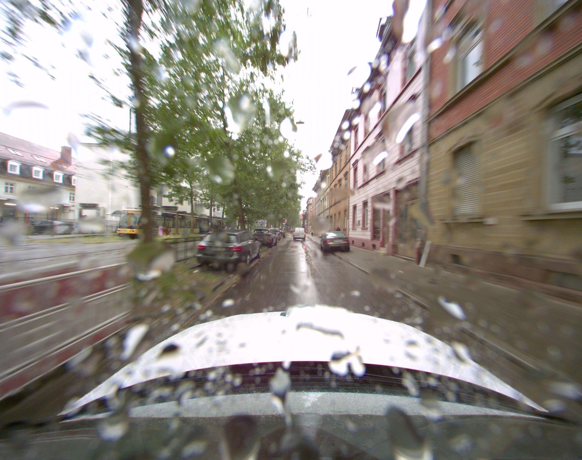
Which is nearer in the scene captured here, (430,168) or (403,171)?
(430,168)

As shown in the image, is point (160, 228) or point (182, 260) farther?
point (160, 228)

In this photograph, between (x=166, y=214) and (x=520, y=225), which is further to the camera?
(x=166, y=214)

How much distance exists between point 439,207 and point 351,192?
1222 cm

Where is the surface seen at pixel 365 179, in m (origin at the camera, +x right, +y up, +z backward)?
(5.26, 3.67, -16.31)

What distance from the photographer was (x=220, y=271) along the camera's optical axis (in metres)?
7.43

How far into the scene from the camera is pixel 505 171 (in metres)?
5.19

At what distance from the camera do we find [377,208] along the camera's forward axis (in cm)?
1416

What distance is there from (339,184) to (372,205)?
38.2ft

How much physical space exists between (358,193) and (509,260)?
1308cm

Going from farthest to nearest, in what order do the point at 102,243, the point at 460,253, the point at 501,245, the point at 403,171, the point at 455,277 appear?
the point at 102,243 → the point at 403,171 → the point at 460,253 → the point at 455,277 → the point at 501,245

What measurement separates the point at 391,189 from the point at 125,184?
1465 inches

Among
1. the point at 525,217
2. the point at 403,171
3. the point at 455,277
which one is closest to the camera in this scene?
the point at 525,217

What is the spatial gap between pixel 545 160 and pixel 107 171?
10.00 meters

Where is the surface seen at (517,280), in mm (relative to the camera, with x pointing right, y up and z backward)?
(4899, -1121, -4795)

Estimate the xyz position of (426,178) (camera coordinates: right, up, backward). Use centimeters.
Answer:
(500, 188, -828)

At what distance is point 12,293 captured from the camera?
1.84m

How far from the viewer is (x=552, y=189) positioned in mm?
4469

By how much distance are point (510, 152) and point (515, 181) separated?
0.73 m

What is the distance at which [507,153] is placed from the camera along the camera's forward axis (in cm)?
517

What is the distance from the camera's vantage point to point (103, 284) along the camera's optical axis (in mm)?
2698

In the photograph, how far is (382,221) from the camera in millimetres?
12379

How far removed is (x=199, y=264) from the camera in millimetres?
7349
